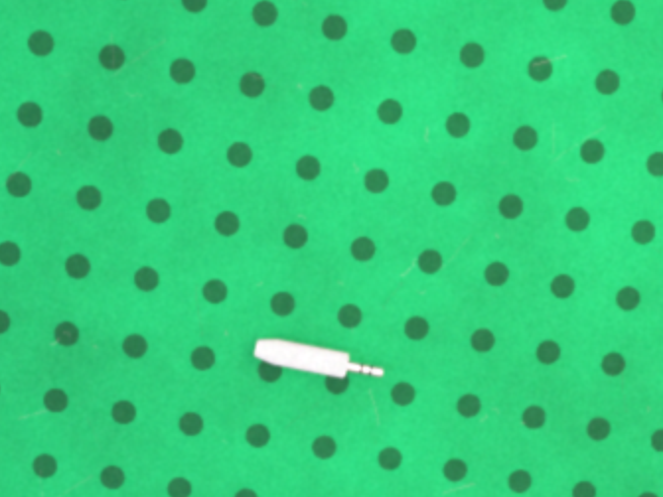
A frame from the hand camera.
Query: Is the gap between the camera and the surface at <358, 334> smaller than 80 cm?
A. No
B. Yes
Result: B.
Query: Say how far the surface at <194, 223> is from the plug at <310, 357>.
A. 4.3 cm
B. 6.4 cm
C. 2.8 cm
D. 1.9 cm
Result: B.
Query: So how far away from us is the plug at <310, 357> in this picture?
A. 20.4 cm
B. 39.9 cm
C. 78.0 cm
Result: B.
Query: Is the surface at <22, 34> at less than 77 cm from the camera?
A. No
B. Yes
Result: B.
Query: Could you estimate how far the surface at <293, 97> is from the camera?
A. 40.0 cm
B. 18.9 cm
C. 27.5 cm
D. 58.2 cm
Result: A.
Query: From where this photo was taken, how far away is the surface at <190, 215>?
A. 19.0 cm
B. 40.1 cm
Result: B.
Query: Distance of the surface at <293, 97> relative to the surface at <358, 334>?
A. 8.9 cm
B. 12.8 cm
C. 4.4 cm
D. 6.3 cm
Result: A.
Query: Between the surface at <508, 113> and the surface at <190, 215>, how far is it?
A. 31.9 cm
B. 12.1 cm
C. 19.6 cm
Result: B.
